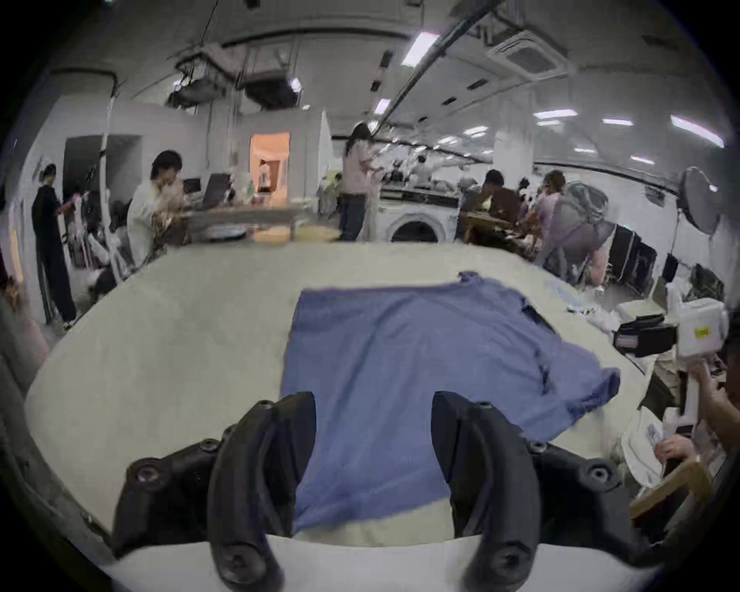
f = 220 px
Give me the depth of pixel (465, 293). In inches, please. 22.2 inches from the camera.
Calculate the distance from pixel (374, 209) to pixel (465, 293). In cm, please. I'd say 99.6 centimeters.
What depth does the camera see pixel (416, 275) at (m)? It's about 0.709 meters away.
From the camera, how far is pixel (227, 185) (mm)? Somewhere near 1209 millimeters.
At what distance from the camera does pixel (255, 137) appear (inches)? It's roughly 172.4 inches from the lens.
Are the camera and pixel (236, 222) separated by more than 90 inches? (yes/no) No
